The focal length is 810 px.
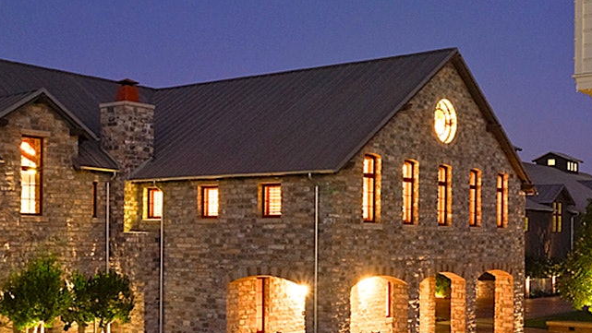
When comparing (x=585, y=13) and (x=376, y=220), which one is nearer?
(x=585, y=13)

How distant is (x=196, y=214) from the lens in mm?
25043

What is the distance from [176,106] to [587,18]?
2163 cm

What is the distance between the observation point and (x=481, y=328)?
3417 cm

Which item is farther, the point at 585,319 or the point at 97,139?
the point at 585,319

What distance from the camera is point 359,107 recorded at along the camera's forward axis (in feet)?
81.7

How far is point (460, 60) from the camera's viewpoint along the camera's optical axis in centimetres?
2673

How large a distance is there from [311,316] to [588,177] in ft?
202

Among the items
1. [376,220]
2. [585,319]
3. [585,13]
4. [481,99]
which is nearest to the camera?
[585,13]

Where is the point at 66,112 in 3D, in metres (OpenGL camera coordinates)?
(-6.56, 1.54, -24.24)

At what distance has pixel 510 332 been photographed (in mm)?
29539

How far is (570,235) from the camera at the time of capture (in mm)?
56260

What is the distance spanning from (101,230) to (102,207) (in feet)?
2.37

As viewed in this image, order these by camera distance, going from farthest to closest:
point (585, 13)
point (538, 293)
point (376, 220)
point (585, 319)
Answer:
point (538, 293) → point (585, 319) → point (376, 220) → point (585, 13)

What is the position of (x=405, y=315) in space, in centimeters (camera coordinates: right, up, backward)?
(344, -463, -2482)

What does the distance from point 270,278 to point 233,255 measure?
5.62 feet

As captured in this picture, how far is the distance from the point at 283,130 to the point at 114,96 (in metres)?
8.76

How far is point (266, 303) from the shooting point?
2580cm

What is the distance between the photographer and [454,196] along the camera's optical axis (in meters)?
27.1

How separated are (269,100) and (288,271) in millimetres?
7603

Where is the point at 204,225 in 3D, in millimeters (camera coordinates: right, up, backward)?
(-2721, -1817, -24813)

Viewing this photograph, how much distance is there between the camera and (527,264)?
49.9 metres

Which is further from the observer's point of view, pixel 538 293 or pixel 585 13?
pixel 538 293
